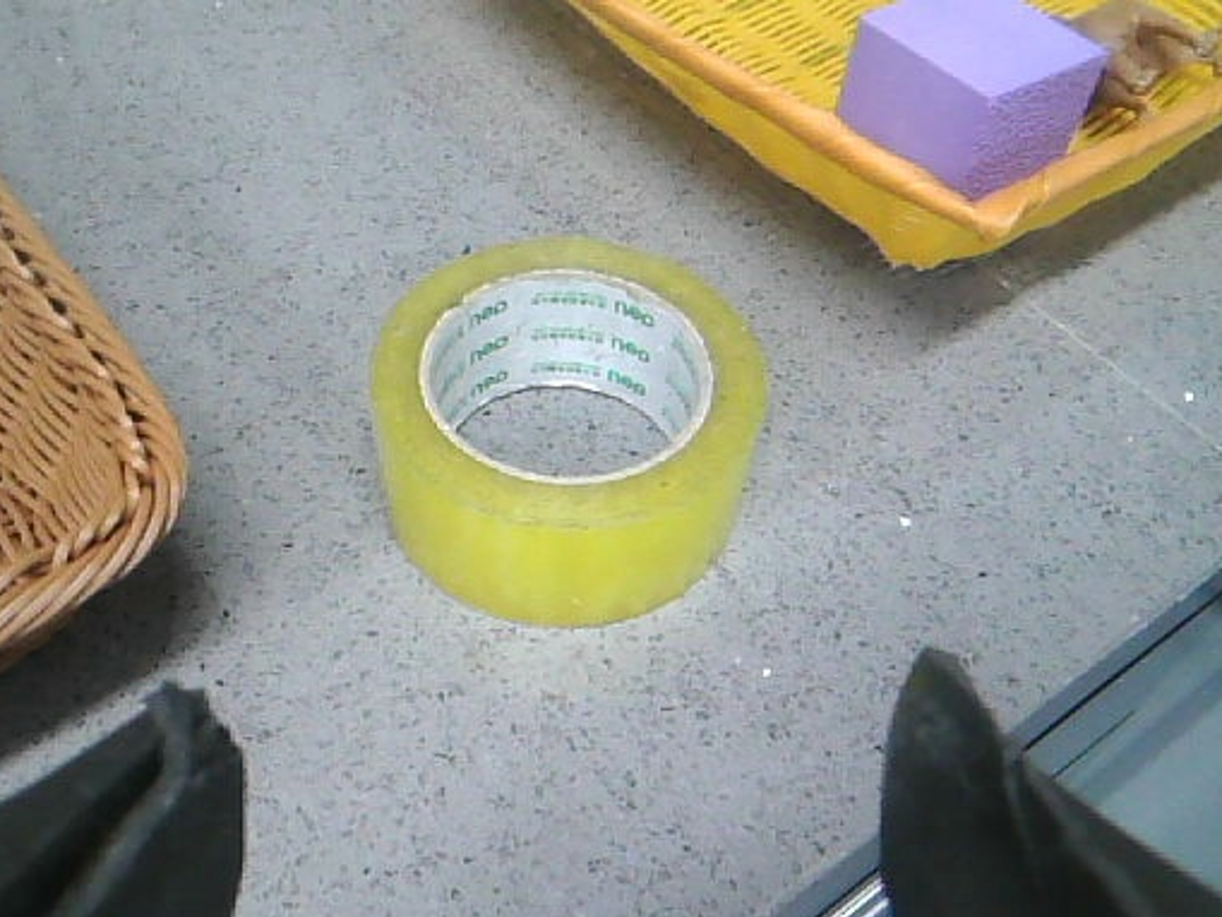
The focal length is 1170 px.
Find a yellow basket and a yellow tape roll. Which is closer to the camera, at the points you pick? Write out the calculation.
Yellow basket: at (783, 46), depth ~ 50.1 cm
Yellow tape roll: at (543, 313), depth ~ 36.4 cm
Comparison: 36.4 < 50.1
Answer: yellow tape roll
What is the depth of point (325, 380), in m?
0.39
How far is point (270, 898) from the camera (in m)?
0.28
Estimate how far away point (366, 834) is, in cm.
29.5
